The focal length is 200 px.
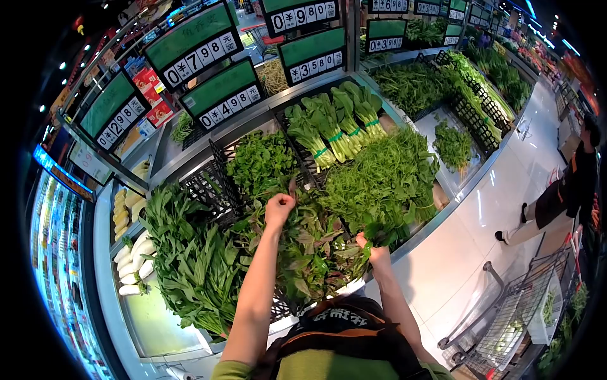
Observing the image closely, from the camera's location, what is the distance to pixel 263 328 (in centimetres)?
29.7

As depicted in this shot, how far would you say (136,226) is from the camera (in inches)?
26.24

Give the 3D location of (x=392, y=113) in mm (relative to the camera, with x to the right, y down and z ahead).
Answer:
(307, -313, 723)

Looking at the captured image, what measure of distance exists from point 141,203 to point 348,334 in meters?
1.070

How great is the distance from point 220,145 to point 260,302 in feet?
2.119

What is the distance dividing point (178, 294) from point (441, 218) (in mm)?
905

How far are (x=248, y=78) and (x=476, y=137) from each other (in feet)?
3.791

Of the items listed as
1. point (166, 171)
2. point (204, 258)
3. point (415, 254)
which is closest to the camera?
point (204, 258)

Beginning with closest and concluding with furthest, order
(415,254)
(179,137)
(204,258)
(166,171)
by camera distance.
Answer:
(204,258)
(166,171)
(179,137)
(415,254)

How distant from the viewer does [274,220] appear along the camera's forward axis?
0.457m

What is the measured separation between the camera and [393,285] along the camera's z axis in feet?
1.245

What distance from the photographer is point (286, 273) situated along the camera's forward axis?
1.662ft

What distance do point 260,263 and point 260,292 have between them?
66 millimetres

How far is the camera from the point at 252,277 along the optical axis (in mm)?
365

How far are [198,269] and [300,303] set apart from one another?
338 mm

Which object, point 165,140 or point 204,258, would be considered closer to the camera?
point 204,258

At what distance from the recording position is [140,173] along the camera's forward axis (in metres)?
0.758

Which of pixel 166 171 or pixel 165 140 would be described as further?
pixel 165 140

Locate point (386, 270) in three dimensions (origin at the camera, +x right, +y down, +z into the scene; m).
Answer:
(0.157, 0.185, 0.399)

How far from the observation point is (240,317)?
28.5 centimetres

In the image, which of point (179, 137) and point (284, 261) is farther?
point (179, 137)

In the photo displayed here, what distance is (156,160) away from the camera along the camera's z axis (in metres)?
0.758

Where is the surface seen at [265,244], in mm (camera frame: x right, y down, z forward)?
(-118, 125, 415)
